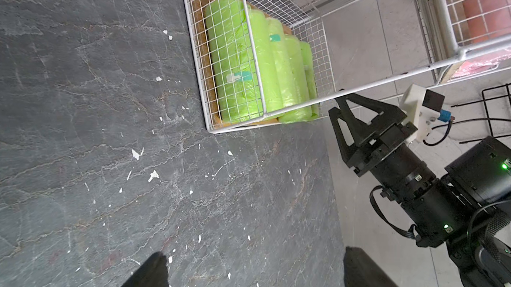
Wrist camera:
Question: Could you tell me how far to the left or right the light green roll @ x=306, y=50 is from the fingers?
(A) 92 millimetres left (B) 92 millimetres right
Answer: (B) 92 millimetres right

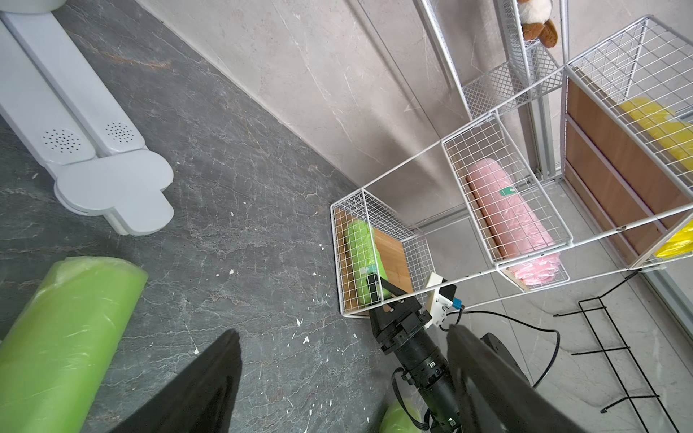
Question: Could you tell me how far to the left or right the green roll @ x=59, y=346 is from the fingers?
(A) 168 millimetres right (B) 168 millimetres left
Answer: (B) 168 millimetres left

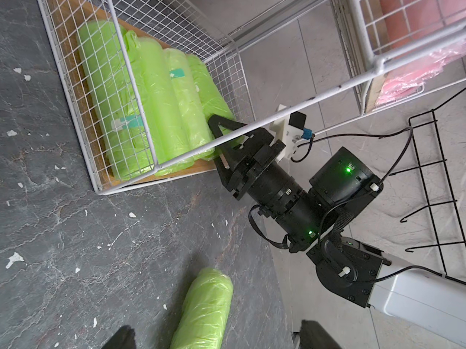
Question: Could you tell me how far to the left or right the light green roll @ x=181, y=77 is from the fingers?
(A) 47 millimetres left (B) 47 millimetres right
Answer: (A) 47 millimetres left

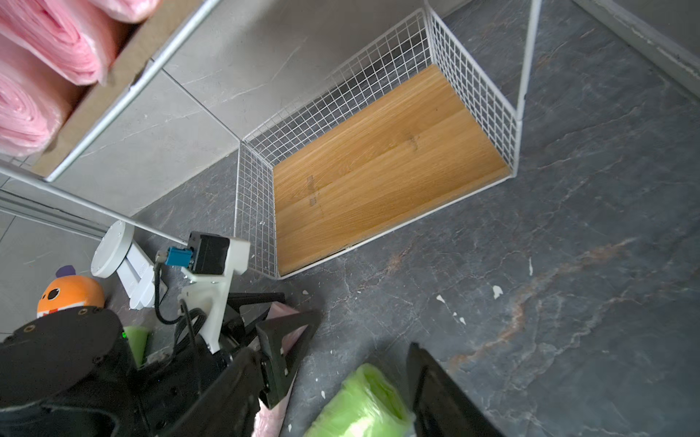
Question: Could you tell me how far to the left or right the light green soft plastic roll @ x=365, y=412 is from the fingers?
(A) 22 millimetres right (B) 22 millimetres left
Answer: (A) 22 millimetres right

